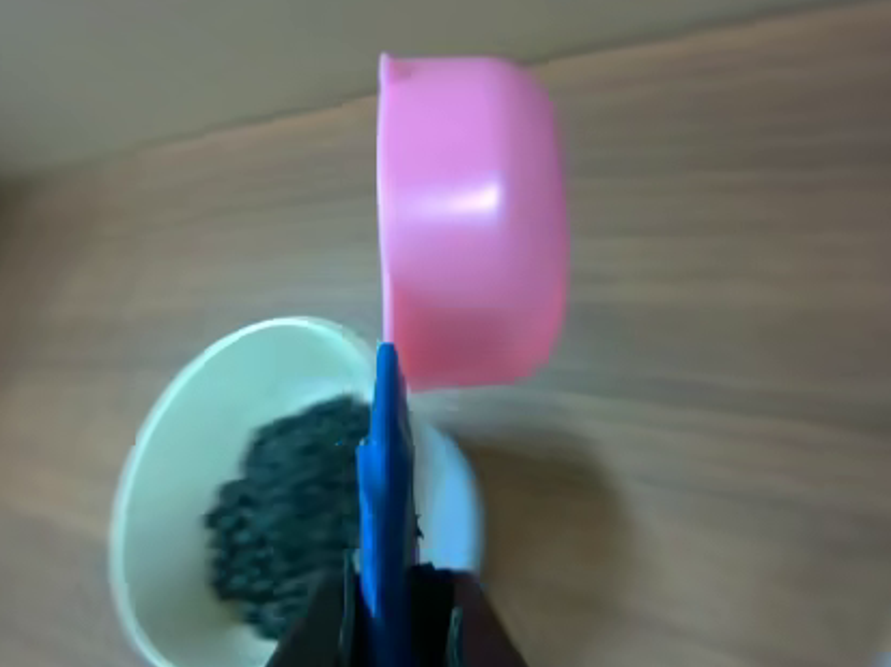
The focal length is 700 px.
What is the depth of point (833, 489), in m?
0.282
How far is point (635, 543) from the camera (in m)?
0.315
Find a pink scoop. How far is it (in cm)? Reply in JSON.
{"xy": [470, 175], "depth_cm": 12.6}
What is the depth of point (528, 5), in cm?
43.2
